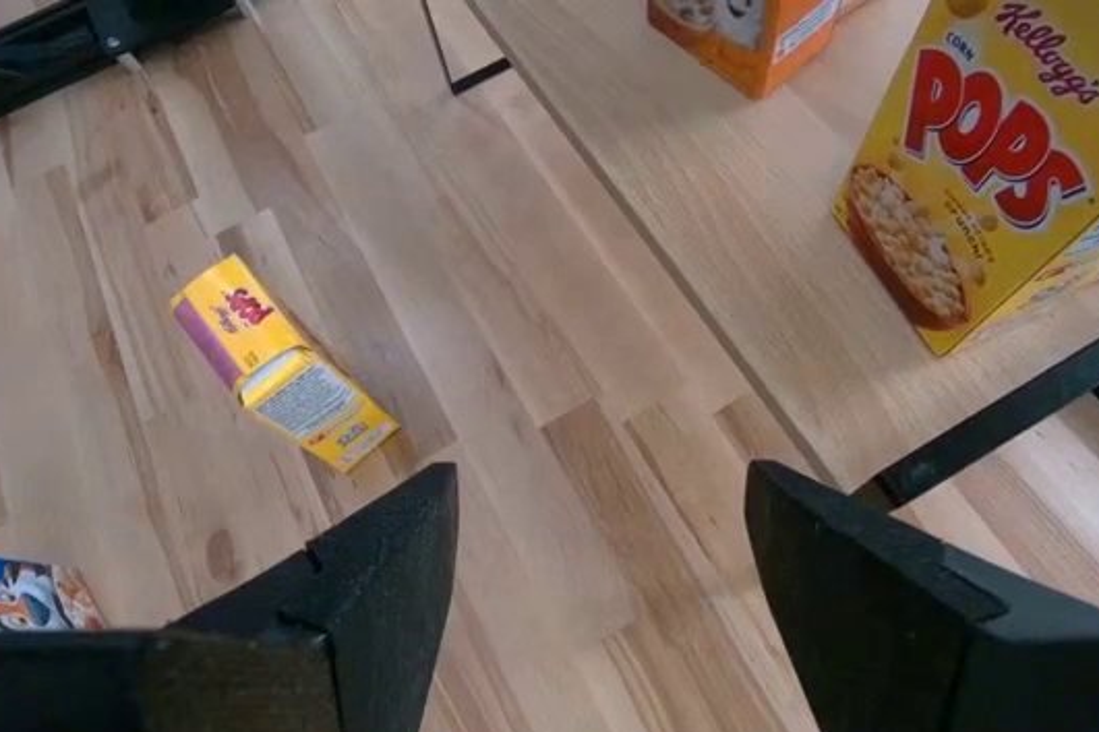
Compared to the orange box at (752, 38), does the yellow cereal box at (288, 383) lie to the left or the right in this wrist-camera image? -> left
can you tell me if the yellow cereal box at (288, 383) is down or up from the orange box at (752, 38) in the picture? -> down
Is the yellow cereal box at (288, 383) under 6.7 cm wide? Write 1 for yes and 0 for no. -> 1
